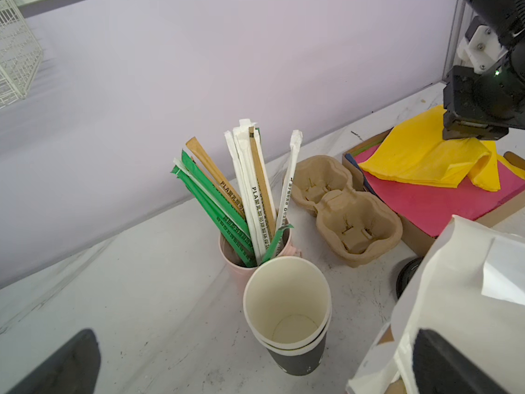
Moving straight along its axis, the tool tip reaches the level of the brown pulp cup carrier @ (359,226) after 13.4 inches.
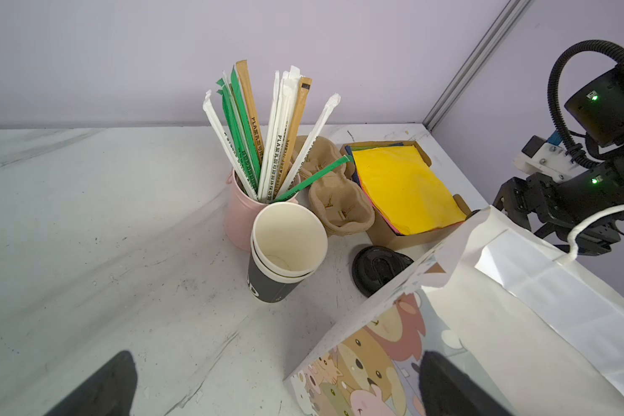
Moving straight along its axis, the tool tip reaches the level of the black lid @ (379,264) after 12.0 inches.
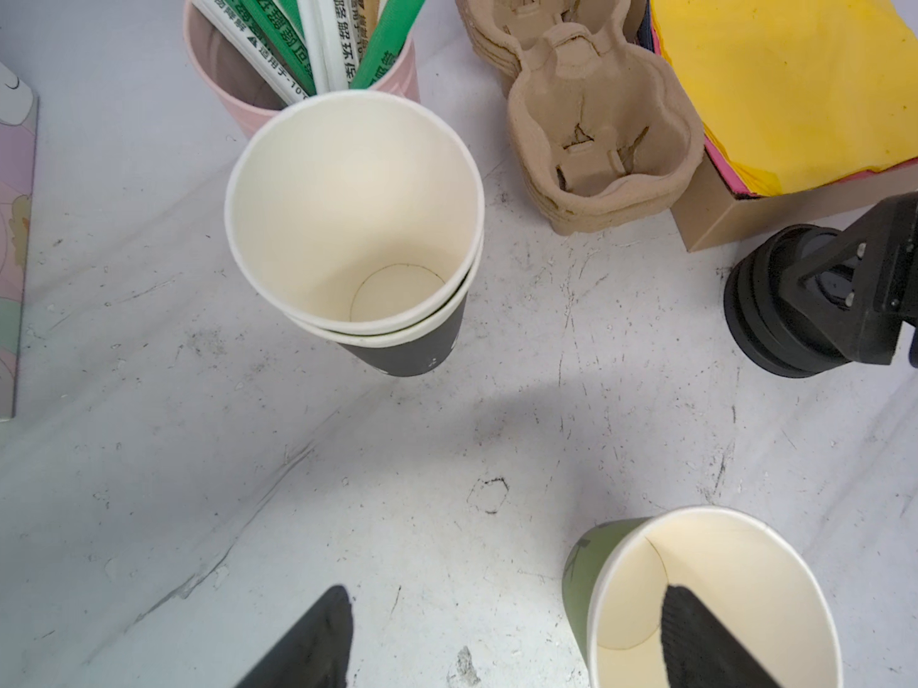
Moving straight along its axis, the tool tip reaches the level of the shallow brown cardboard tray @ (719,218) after 8.4 inches.
